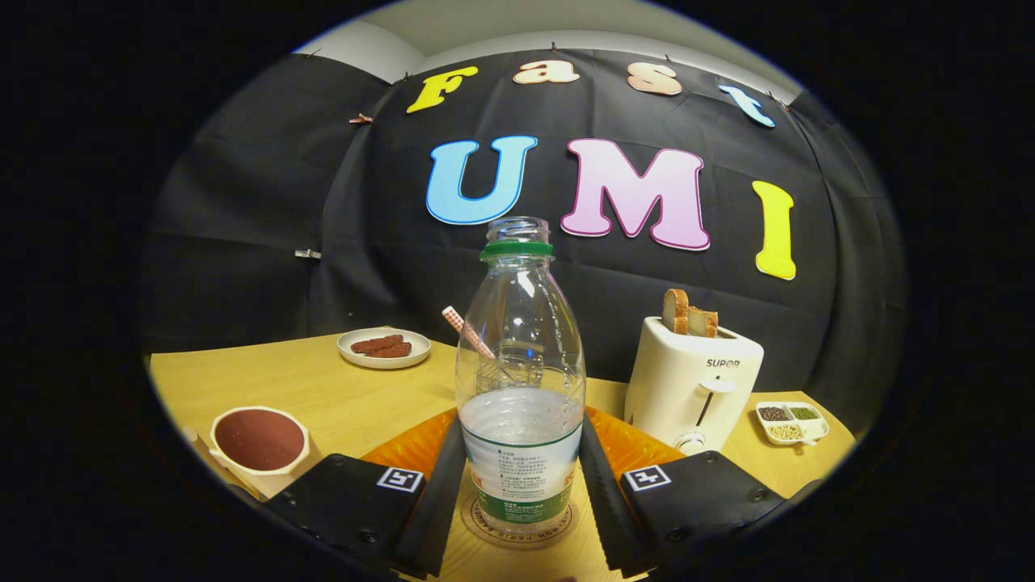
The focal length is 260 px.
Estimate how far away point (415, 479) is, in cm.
6.2
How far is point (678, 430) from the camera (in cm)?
19.9
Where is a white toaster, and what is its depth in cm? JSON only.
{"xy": [695, 373], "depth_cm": 19.3}
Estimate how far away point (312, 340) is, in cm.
49.4
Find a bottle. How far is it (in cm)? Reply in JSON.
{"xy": [522, 370], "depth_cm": 10.0}
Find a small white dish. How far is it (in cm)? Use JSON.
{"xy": [375, 332], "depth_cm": 57.0}
